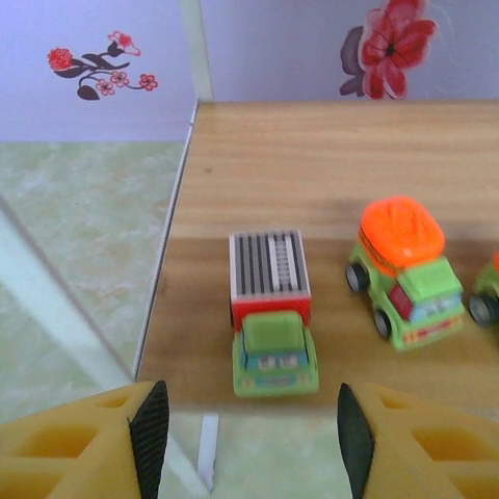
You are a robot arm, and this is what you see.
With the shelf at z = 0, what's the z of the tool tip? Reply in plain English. The tool tip's height over the shelf is 56 mm.
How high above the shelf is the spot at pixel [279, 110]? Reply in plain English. The spot at pixel [279, 110] is 0 mm above the shelf.
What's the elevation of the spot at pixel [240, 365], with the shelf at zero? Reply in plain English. Measured up from the shelf, the spot at pixel [240, 365] is at 17 mm.
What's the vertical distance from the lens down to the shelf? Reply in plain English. The lens's height over the shelf is 149 mm.
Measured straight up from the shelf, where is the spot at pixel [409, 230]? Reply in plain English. Relative to the shelf, the height of the spot at pixel [409, 230] is 35 mm.
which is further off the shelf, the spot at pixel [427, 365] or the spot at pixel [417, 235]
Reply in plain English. The one that's higher is the spot at pixel [417, 235].
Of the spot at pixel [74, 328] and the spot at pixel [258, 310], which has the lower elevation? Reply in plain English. Of the spot at pixel [74, 328] and the spot at pixel [258, 310], the spot at pixel [258, 310] is lower.
